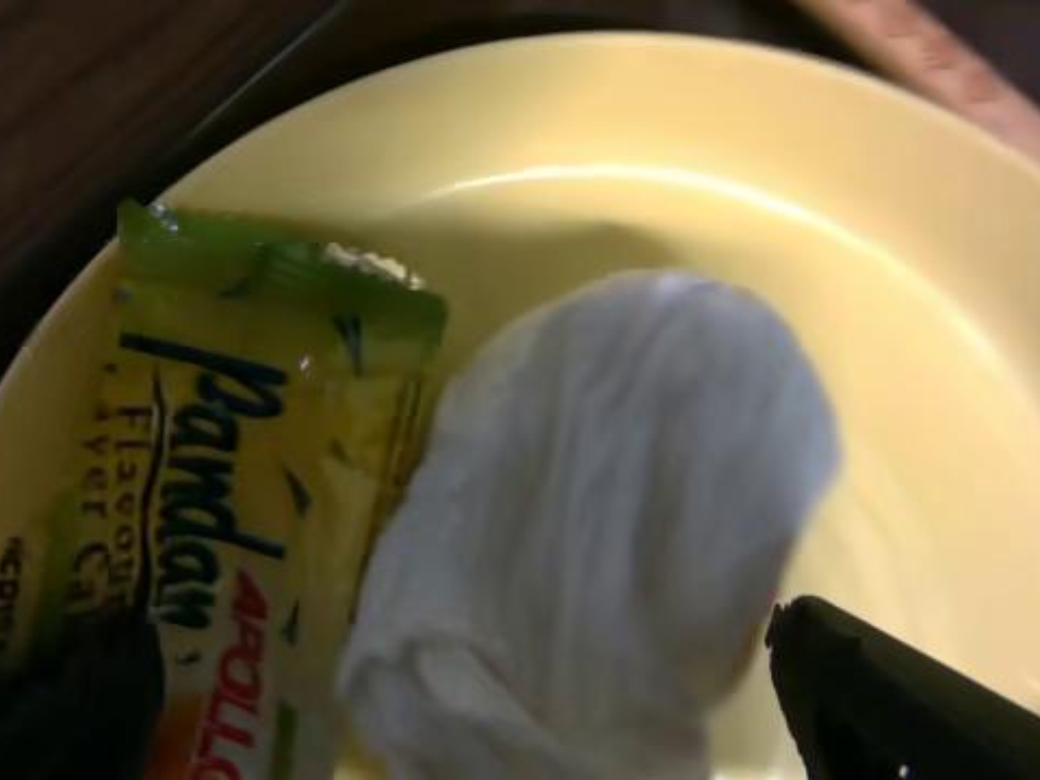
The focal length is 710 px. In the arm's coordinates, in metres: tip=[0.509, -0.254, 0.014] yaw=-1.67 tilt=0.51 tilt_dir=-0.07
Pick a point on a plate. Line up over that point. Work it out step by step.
Plate: pixel (976, 369)
Going straight down, the gripper lands at: (453, 640)
Error right in the picture ≈ 0.075 m
Error up in the picture ≈ 0.039 m
Picture right, in the arm's axes = (cos(yaw), sin(yaw)) = (cos(-1.67), sin(-1.67)) = (-0.099, -0.995)
Picture up, in the arm's axes = (-sin(yaw), cos(yaw)) = (0.995, -0.099)
Move = error right × picture right + error up × picture up = 0.075 × (-0.099, -0.995) + 0.039 × (0.995, -0.099) = (0.031, -0.078) m
New position = tip + move = (0.509, -0.254) + (0.031, -0.078) = (0.540, -0.332) m
Length of the move = √(0.031² + (-0.078)²) = 0.084 m
Already lined up (within 0.02 m)? 0.084 ≥ 0.02, so no
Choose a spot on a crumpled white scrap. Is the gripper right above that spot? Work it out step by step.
Crumpled white scrap: pixel (618, 510)
Going straight down, the gripper lands at: (453, 640)
Error right in the picture ≈ 0.021 m
Error up in the picture ≈ 0.018 m
Picture right, in the arm's axes = (cos(yaw), sin(yaw)) = (cos(-1.67), sin(-1.67)) = (-0.099, -0.995)
Picture up, in the arm's axes = (-sin(yaw), cos(yaw)) = (0.995, -0.099)
Move = error right × picture right + error up × picture up = 0.021 × (-0.099, -0.995) + 0.018 × (0.995, -0.099) = (0.016, -0.023) m
New position = tip + move = (0.509, -0.254) + (0.016, -0.023) = (0.525, -0.277) m
Length of the move = √(0.016² + (-0.023)²) = 0.028 m
Lined up (within 0.02 m)? 0.028 ≥ 0.02, so no
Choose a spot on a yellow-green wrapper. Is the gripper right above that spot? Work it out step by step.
Yellow-green wrapper: pixel (228, 488)
Going straight down, the gripper lands at: (453, 640)
Error right in the picture ≈ -0.028 m
Error up in the picture ≈ 0.021 m
Picture right, in the arm's axes = (cos(yaw), sin(yaw)) = (cos(-1.67), sin(-1.67)) = (-0.099, -0.995)
Picture up, in the arm's axes = (-sin(yaw), cos(yaw)) = (0.995, -0.099)
Move = error right × picture right + error up × picture up = -0.028 × (-0.099, -0.995) + 0.021 × (0.995, -0.099) = (0.024, 0.026) m
New position = tip + move = (0.509, -0.254) + (0.024, 0.026) = (0.533, -0.228) m
Length of the move = √(0.024² + 0.026²) = 0.035 m
Lined up (within 0.02 m)? 0.035 ≥ 0.02, so no
